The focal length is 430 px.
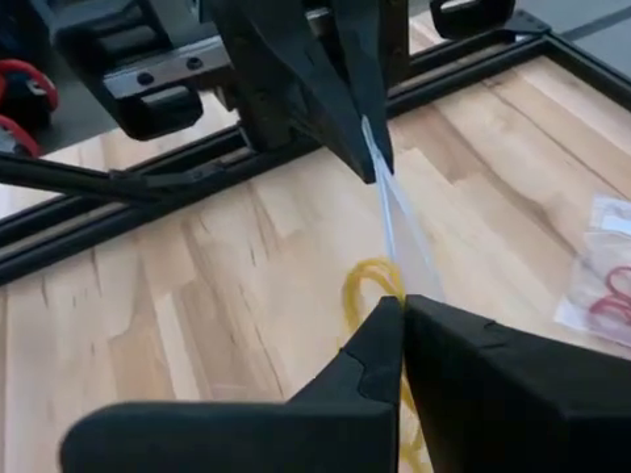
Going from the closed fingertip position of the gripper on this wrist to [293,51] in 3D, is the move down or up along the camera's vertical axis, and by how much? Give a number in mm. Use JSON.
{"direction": "up", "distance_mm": 84}

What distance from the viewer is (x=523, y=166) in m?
0.42

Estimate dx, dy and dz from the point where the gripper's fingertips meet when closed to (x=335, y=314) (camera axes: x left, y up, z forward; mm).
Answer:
(4, -48, 256)

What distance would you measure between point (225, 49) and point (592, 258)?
33.9 centimetres

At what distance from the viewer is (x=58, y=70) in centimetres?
214.8

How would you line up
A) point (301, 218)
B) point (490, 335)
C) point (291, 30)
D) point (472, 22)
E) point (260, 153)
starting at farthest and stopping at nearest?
point (260, 153) → point (301, 218) → point (472, 22) → point (291, 30) → point (490, 335)

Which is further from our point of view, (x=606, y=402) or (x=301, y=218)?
(x=301, y=218)

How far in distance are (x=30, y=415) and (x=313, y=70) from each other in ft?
1.23

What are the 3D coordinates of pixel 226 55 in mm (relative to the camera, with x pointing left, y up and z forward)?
(36, 75, 180)

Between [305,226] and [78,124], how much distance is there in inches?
71.44

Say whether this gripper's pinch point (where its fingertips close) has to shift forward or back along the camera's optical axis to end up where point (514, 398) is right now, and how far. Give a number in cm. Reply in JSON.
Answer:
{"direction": "back", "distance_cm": 5.7}

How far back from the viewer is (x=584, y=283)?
333 mm

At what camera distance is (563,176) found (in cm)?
40.3

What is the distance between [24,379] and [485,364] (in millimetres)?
438

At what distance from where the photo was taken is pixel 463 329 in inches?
2.93

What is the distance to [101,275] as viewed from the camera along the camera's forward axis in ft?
1.44

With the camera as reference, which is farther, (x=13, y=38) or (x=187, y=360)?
(x=13, y=38)

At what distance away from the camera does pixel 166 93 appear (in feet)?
0.66

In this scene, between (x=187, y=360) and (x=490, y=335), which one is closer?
(x=490, y=335)

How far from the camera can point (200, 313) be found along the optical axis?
1.285ft

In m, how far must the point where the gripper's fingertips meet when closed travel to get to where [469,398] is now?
0.05

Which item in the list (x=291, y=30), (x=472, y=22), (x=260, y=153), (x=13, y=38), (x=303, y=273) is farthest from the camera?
(x=13, y=38)

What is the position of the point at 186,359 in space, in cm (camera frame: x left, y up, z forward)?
(10.7, -10.3, 36.7)

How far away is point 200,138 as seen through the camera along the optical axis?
21.07 inches

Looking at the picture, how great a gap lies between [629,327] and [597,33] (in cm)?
196.8

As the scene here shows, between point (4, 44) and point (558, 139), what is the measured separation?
2.21 meters

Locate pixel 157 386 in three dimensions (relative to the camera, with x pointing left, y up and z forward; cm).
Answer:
(12.7, -12.2, 35.8)
